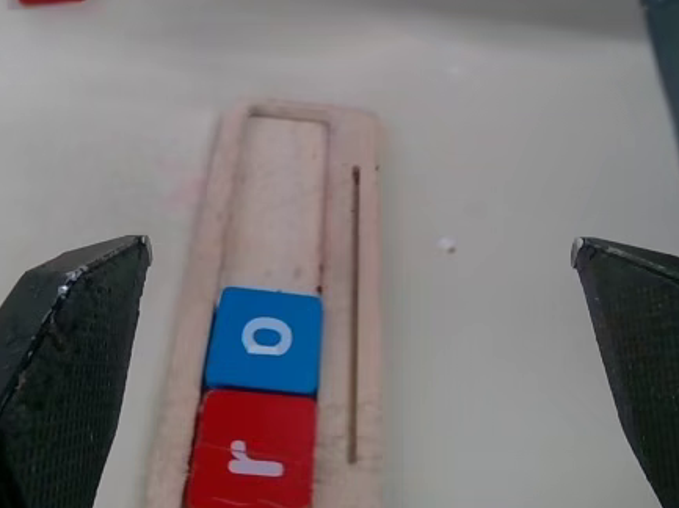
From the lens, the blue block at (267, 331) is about 17.7 centimetres away.
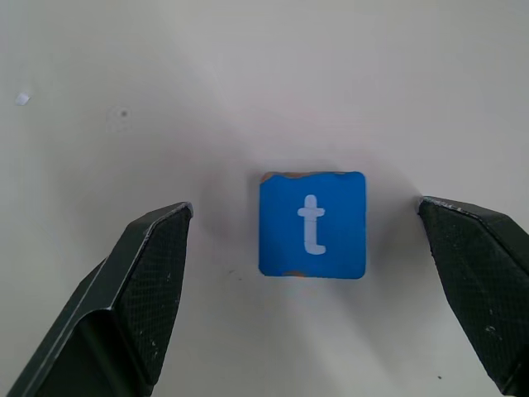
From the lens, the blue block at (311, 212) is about 9.6 centimetres away.
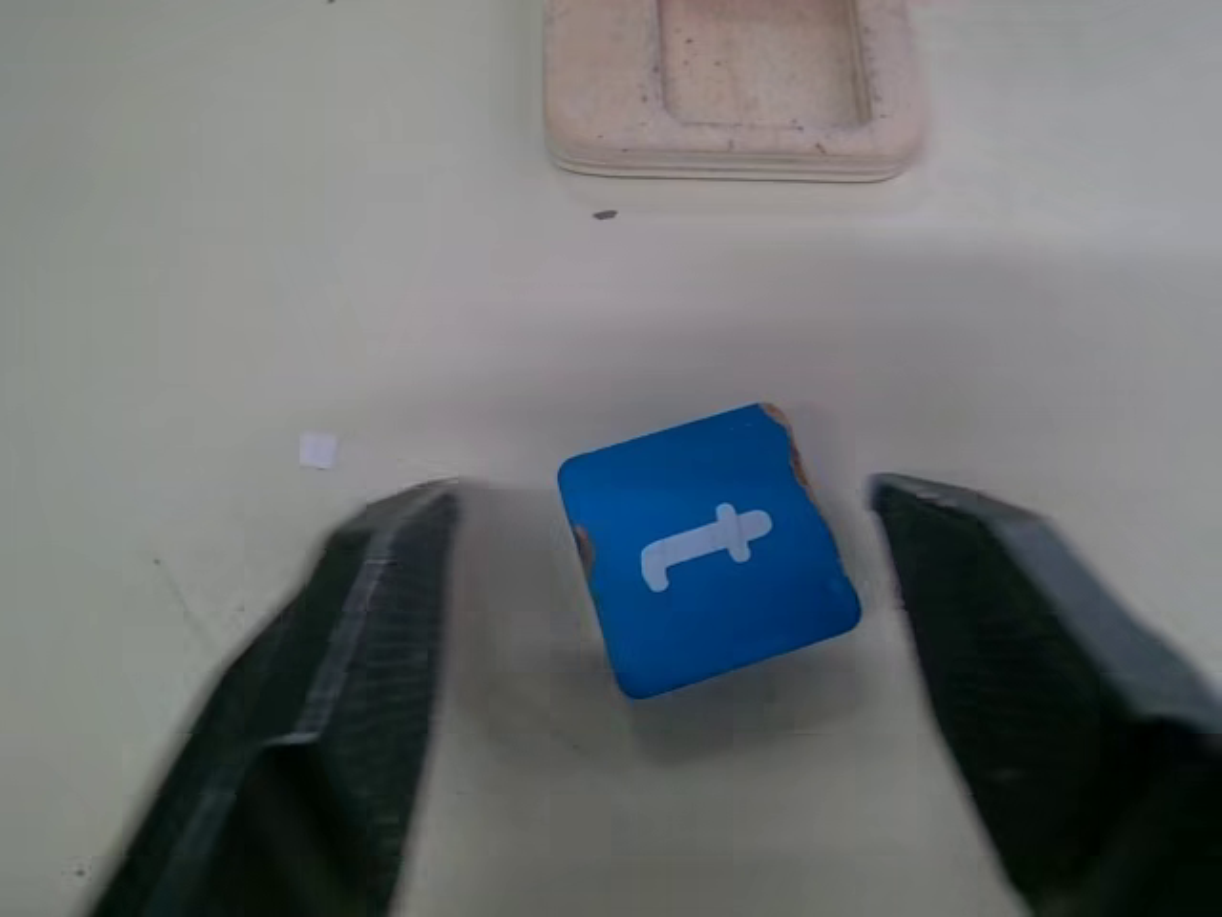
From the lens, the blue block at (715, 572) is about 9.1 centimetres away.
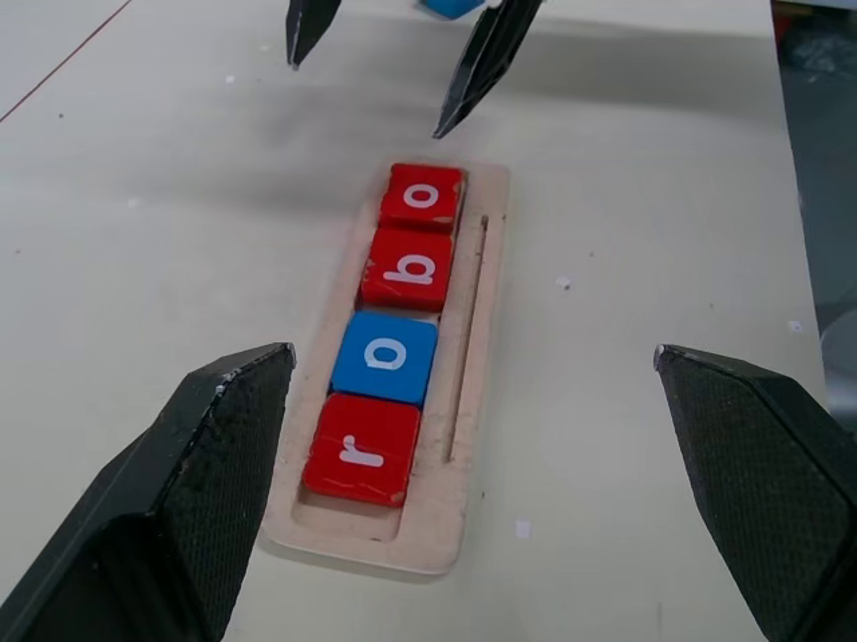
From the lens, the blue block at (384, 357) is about 17.7 centimetres away.
